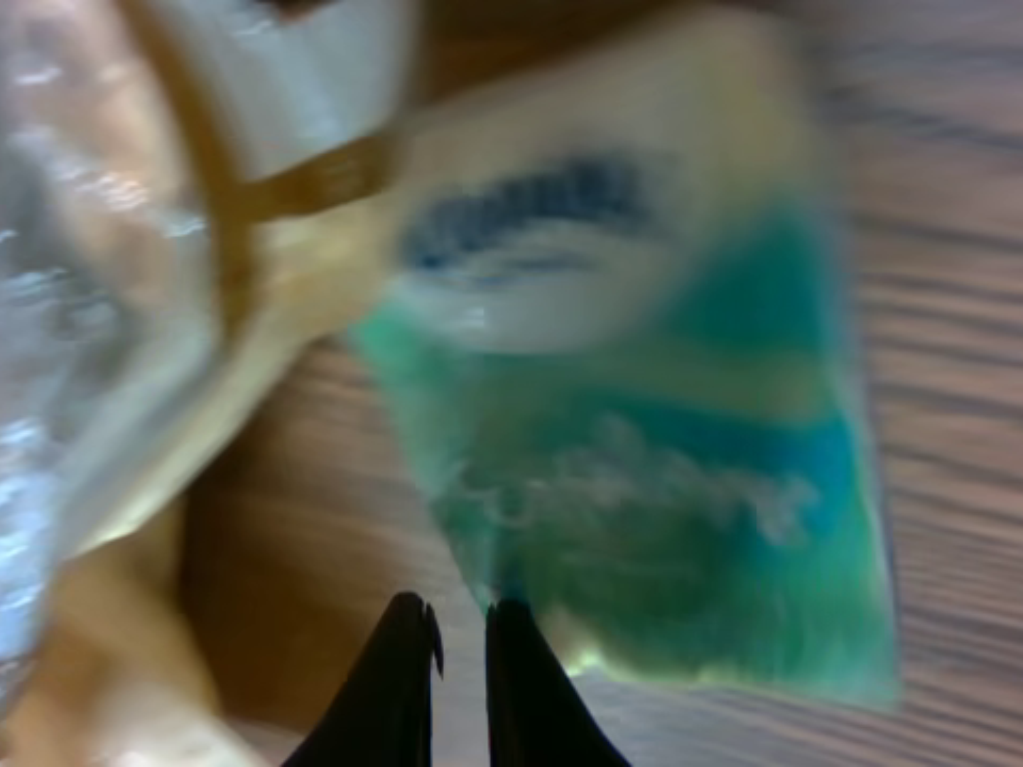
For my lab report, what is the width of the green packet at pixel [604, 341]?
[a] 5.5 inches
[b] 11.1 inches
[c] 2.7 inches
[c] 2.7 inches
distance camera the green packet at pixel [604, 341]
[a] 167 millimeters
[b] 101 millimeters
[b] 101 millimeters
